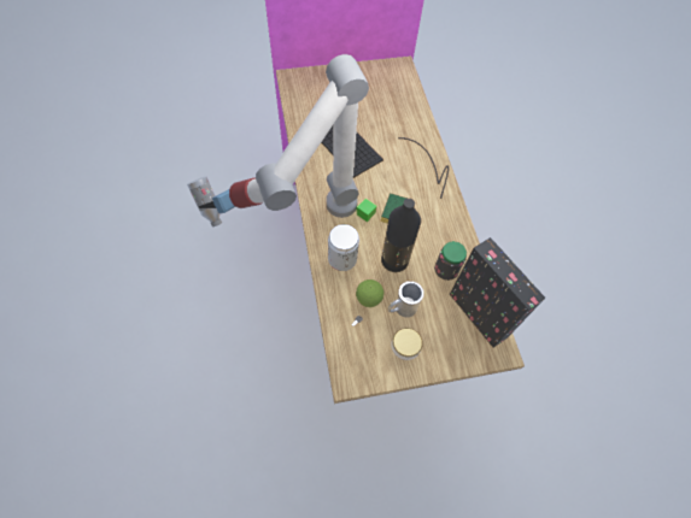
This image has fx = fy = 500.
Point x=508, y=265 — depth? Approx. 123 cm
The box at pixel x=495, y=293 — depth? Approx. 127 cm
The bottle at pixel x=204, y=198 — depth? Approx. 135 cm
Point x=575, y=192 — depth? Approx. 263 cm
The can at pixel x=407, y=343 — depth? Approx. 139 cm
The jar at pixel x=450, y=260 — depth? Approx. 143 cm
Which is more close to camera, point x=296, y=233 or point x=329, y=135? Point x=329, y=135
